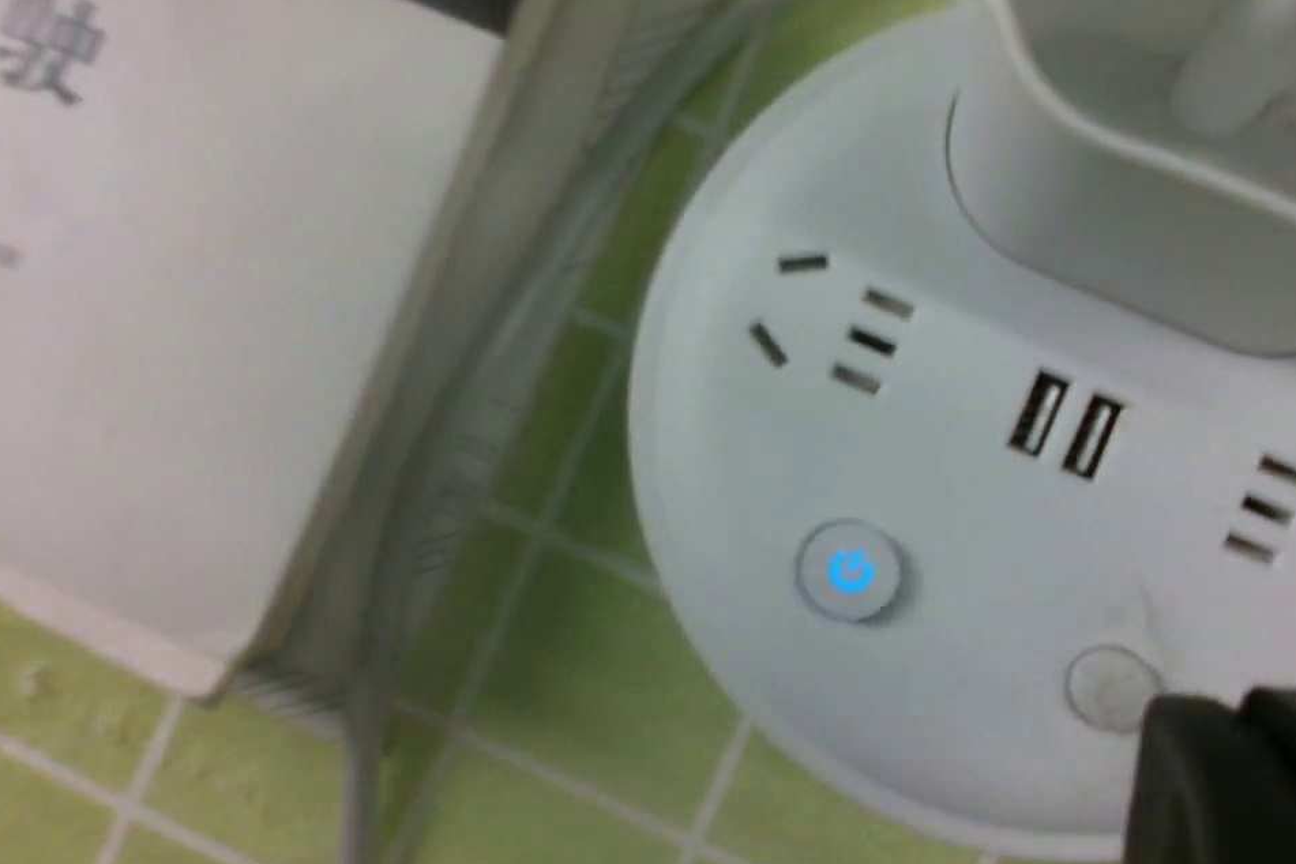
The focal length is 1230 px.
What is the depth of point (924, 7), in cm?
21.5
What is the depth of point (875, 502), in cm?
18.4
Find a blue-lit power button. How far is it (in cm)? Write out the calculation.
Position in the image: (849, 560)
Endpoints: (797, 571), (900, 571)
Size in pixels = 900 - 797 = 103 px
Actual size ≈ 1.5 cm
Distance = focal length × actual size / size in pixels = 1230 × 1.5 / 103 = 17.9 cm
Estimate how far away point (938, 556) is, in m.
0.184
